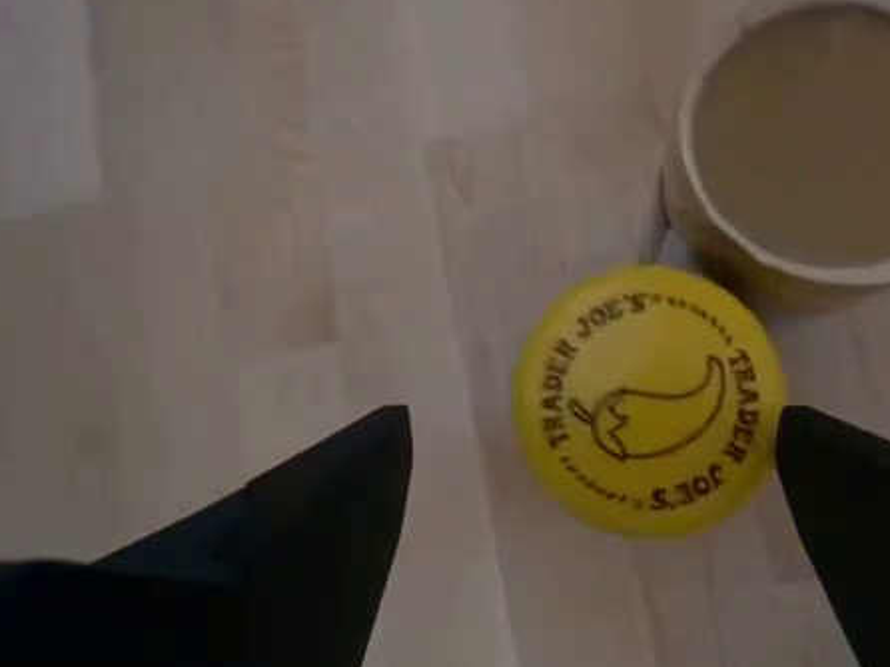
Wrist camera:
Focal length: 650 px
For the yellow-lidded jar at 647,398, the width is 47 millimetres.
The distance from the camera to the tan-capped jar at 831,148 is 124 millimetres.
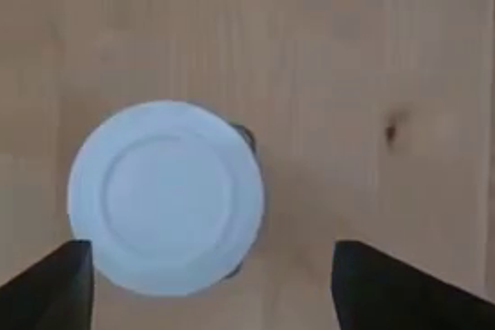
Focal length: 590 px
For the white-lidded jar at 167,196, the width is 44 millimetres.
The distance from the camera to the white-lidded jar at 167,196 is 130 millimetres.
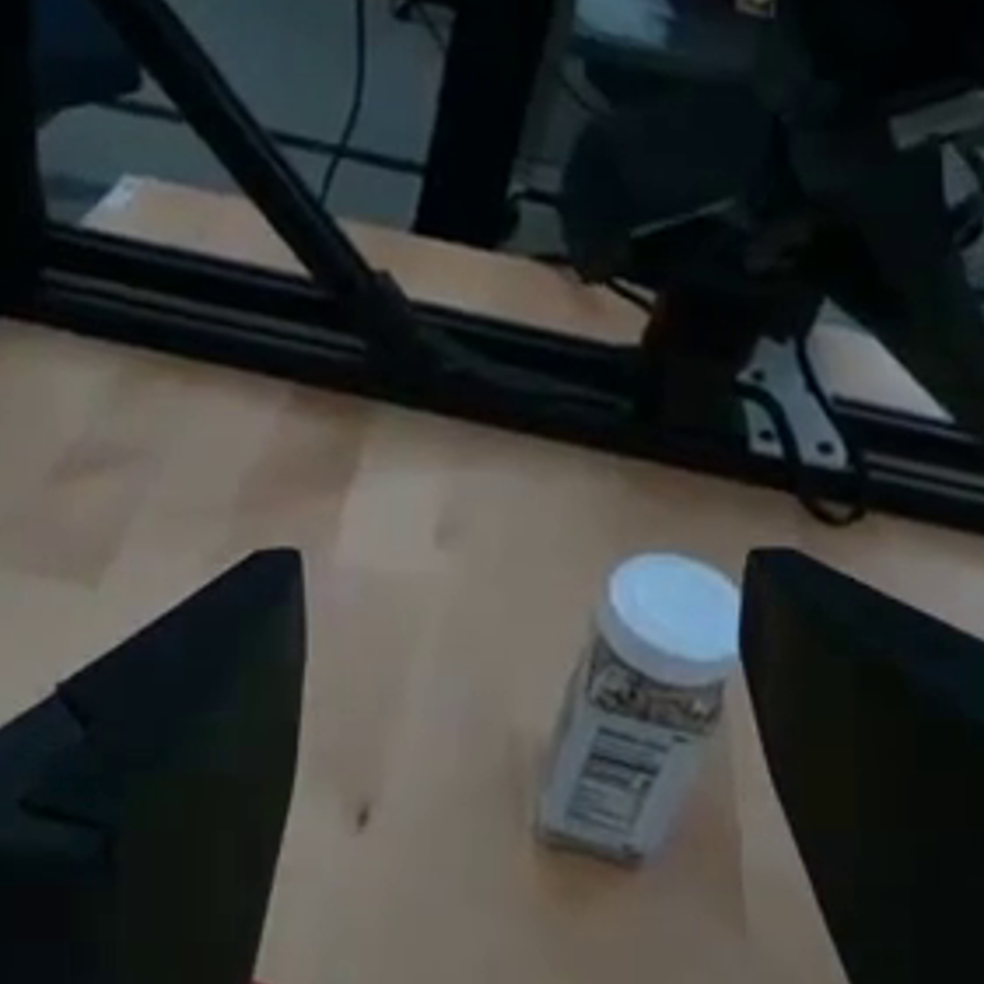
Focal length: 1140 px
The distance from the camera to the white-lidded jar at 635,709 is 347 millimetres.
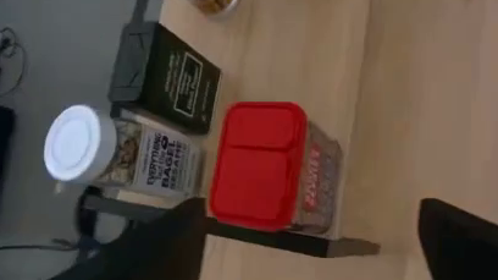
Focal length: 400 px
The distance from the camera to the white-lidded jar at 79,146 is 216 millimetres.
